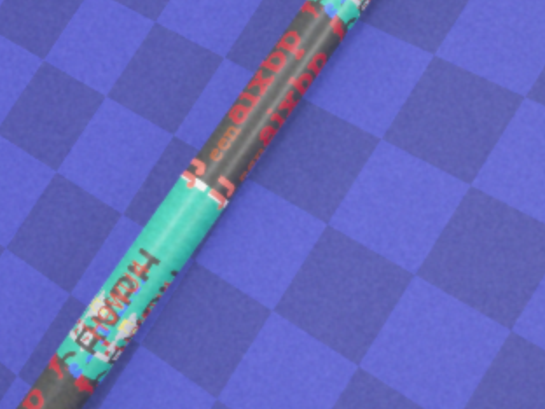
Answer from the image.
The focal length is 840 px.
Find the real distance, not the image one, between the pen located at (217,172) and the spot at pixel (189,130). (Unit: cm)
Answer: 1.7cm
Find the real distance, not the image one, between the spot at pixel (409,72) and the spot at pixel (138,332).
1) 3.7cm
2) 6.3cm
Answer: 2)
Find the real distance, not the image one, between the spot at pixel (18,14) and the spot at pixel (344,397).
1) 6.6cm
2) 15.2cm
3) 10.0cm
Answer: 3)
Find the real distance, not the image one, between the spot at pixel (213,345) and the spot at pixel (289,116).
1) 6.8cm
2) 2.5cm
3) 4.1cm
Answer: 3)
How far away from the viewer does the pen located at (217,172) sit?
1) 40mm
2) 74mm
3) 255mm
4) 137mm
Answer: 4)
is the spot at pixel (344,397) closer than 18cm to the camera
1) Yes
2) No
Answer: 1)
